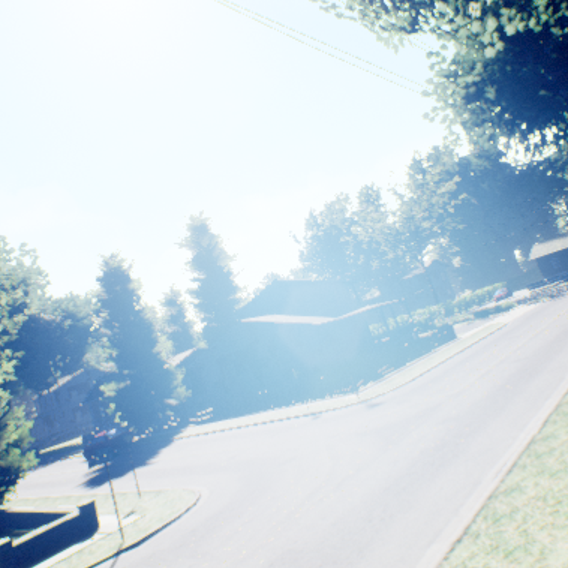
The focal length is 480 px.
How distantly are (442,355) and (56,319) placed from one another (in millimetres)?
53026

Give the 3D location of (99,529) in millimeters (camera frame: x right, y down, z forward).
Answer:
(-5809, 7627, 15694)

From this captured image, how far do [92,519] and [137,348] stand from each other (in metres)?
25.9

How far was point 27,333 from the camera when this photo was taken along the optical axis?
59522 millimetres

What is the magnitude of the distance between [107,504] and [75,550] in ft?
16.4

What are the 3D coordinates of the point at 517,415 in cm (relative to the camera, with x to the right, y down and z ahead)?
(645, 356, 1374)

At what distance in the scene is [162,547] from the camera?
12.5 metres

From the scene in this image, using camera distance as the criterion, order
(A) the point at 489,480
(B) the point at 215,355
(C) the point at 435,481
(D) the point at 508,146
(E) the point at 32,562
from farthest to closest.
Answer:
1. (B) the point at 215,355
2. (D) the point at 508,146
3. (E) the point at 32,562
4. (C) the point at 435,481
5. (A) the point at 489,480

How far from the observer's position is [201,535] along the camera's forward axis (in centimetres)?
1238

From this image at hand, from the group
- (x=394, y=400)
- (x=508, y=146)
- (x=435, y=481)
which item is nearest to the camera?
(x=435, y=481)

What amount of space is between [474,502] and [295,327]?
28.9 metres

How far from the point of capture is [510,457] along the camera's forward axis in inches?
430

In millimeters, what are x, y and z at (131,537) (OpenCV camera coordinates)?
(-4226, 6891, 13791)

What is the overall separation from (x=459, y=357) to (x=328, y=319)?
13.2 meters

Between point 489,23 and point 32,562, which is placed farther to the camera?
point 32,562

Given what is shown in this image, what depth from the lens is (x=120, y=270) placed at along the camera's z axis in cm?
4251

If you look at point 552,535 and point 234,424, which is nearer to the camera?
point 552,535

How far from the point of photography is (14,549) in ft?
46.6

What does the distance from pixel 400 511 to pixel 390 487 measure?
1475 mm

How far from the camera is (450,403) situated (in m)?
17.6

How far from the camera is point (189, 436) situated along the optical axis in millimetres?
32153

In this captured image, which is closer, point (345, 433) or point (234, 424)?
point (345, 433)

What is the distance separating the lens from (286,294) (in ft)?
161
